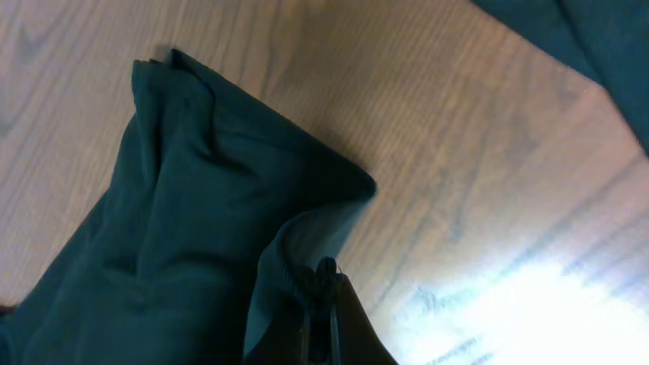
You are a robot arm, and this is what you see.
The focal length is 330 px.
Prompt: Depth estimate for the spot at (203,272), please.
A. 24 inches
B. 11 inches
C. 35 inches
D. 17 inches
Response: B

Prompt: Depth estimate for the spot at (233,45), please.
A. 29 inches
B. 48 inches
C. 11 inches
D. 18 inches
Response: C

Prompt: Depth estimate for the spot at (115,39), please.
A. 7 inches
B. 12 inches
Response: B

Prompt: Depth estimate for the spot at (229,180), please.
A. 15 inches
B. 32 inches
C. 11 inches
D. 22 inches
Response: C

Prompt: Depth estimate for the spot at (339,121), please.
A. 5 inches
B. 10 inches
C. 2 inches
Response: B

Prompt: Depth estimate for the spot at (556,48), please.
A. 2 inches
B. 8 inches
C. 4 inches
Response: B

